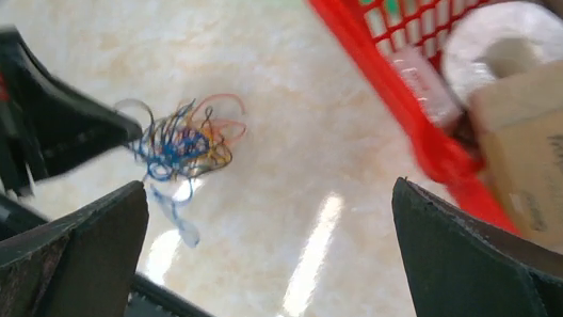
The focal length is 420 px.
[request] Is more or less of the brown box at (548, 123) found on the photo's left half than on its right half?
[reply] Less.
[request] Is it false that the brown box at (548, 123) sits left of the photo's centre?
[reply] Yes.
